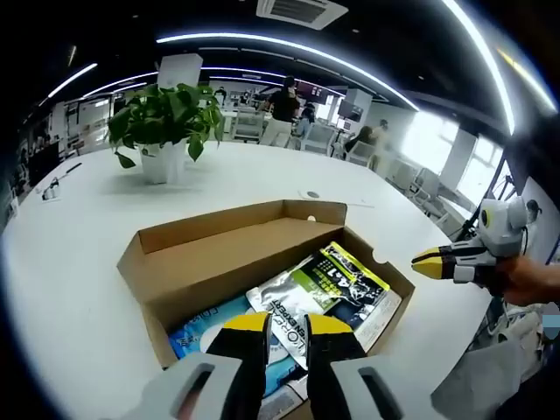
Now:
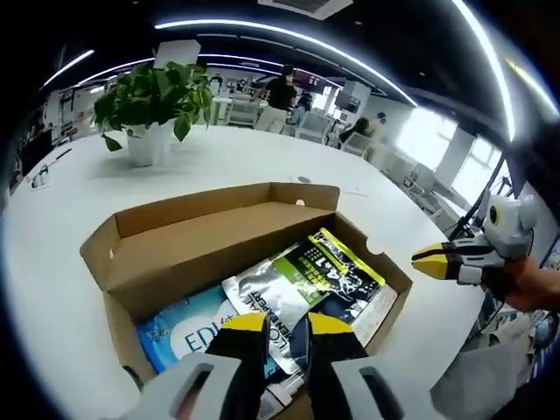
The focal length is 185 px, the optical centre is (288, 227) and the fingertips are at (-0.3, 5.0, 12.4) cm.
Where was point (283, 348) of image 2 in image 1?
[301, 348]
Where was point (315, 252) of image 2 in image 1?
[327, 264]
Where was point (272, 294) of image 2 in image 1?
[291, 302]
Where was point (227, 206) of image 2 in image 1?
[244, 224]
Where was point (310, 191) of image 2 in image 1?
[319, 208]
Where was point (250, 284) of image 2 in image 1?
[271, 294]
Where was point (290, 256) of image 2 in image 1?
[305, 268]
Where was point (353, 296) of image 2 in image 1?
[362, 301]
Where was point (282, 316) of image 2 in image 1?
[299, 320]
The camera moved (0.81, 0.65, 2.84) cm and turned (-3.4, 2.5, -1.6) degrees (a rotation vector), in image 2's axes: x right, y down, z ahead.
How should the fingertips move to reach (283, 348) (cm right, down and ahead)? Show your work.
Same point in image 1: (301, 348)
Lens distortion: too large to triangulate
Depth by eye ≈ 14.6 cm
Right of the camera ≈ -0.4 cm
Down from the camera ≈ 11.2 cm
Offset = (right, down, depth) − fingertips = (-0.4, 11.2, 14.6) − (-0.3, 5.0, 12.4) = (-0.1, 6.2, 2.2) cm
Between the fingers? no
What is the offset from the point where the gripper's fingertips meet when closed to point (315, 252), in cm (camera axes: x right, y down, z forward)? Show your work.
Same point in image 1: (327, 264)
Lens distortion: small
Corrected for the turn = (327, 264) rotated by (3.4, -2.5, 1.6) degrees = (317, 253)
Shift in x = 317 − 315 = 2 px, too small to triangulate
Depth by eye ≈ 23.0 cm
Right of the camera = (x − centre x) × depth / focal length = (315 − 288) × 23.0 / 185 = 3.4 cm
Down from the camera = (y − centre y) × depth / focal length = (252 − 227) × 23.0 / 185 = 3.1 cm
Offset = (right, down, depth) − fingertips = (3.4, 3.1, 23.0) − (-0.3, 5.0, 12.4) = (3.7, -1.9, 10.6) cm
Between the fingers? no
